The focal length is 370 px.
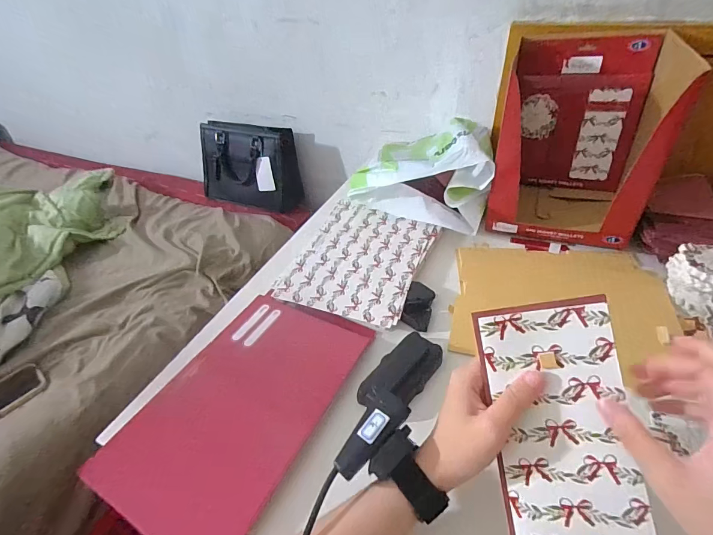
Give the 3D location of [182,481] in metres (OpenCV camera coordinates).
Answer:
(-0.165, 0.204, 0.353)

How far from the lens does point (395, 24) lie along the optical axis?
738 millimetres

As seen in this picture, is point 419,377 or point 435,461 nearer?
point 435,461

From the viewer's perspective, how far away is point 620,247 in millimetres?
548

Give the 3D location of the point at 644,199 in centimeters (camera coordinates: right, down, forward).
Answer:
(38.3, -9.0, 49.2)

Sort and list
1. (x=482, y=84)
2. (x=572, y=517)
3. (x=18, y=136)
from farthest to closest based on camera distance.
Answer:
(x=18, y=136) → (x=482, y=84) → (x=572, y=517)

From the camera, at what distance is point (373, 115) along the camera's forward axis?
857 mm

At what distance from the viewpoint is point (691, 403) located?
255 millimetres

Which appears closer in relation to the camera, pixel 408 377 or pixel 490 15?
pixel 408 377

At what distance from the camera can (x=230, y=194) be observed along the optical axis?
1007mm

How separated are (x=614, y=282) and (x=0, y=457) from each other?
2.750 ft

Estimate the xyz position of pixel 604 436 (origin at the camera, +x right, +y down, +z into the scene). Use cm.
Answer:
(16.9, 11.5, 25.3)

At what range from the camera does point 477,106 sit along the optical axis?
73.1 centimetres

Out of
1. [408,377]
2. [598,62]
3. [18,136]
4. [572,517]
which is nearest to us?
[572,517]

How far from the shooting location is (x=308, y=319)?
0.482 meters

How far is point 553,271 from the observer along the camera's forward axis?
53.2 centimetres

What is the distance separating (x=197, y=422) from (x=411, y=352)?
241 mm

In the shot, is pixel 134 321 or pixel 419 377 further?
pixel 134 321

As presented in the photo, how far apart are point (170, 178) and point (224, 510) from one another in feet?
3.578

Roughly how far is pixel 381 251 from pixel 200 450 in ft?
1.130

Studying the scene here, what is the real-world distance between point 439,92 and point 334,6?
0.284 meters

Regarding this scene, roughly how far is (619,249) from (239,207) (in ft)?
2.794

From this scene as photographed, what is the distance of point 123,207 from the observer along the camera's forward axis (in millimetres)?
975
